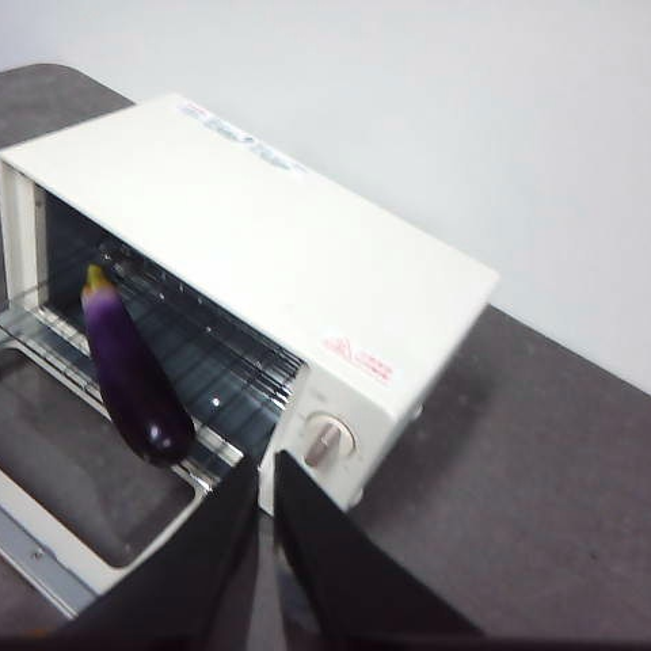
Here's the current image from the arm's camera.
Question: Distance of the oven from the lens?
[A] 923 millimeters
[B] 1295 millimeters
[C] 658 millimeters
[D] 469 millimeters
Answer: D

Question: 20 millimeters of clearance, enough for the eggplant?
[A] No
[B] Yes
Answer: A

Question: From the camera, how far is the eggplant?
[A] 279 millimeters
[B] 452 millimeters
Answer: B

